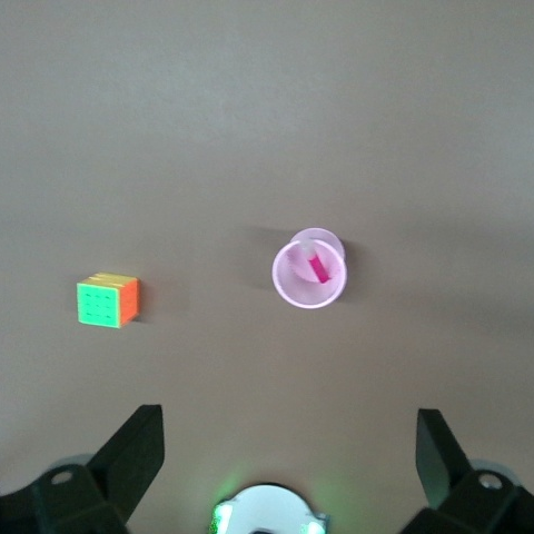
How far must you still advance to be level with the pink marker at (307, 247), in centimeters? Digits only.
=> 39.5
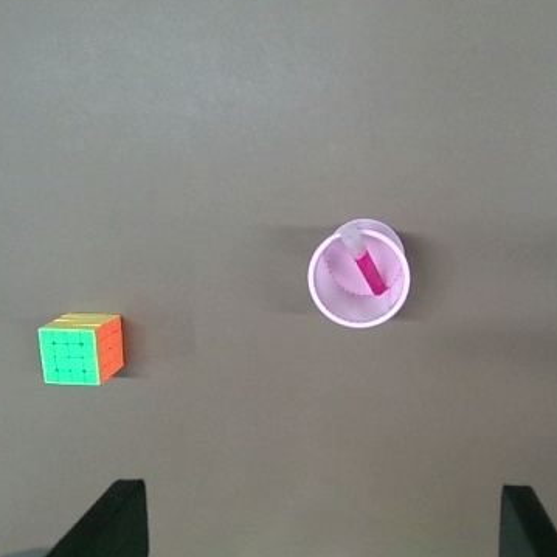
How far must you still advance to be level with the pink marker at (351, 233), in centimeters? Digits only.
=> 35.1
